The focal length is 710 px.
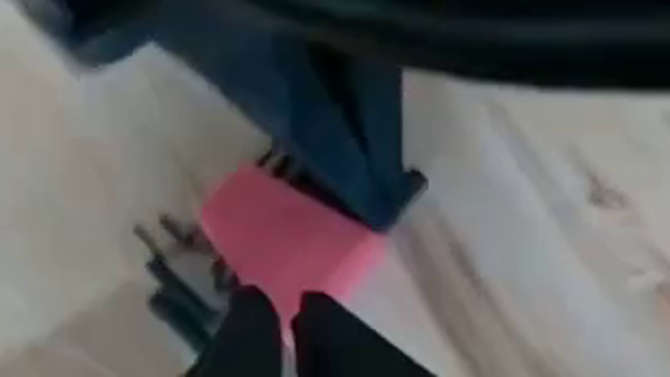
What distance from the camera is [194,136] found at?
158mm

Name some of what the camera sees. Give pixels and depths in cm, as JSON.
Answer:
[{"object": "holder", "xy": [281, 238], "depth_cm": 14.0}]

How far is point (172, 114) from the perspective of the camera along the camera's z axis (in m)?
0.159

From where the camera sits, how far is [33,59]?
16.3 cm

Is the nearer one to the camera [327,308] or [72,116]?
[327,308]

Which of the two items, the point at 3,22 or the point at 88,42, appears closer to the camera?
the point at 88,42

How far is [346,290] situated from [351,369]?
63 mm

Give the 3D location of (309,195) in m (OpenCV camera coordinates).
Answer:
(-0.006, 0.001, 0.145)

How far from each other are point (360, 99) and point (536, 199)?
0.047m

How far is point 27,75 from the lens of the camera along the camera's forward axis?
16.2cm

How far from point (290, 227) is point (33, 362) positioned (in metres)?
0.067

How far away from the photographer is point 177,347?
0.489ft

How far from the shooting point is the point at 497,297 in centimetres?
14.9

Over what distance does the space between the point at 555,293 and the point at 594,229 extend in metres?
0.015

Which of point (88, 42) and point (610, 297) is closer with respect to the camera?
point (88, 42)

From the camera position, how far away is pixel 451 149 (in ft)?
0.510

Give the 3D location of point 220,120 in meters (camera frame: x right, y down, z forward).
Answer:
(-0.026, -0.015, 0.158)

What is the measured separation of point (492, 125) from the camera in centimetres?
15.6
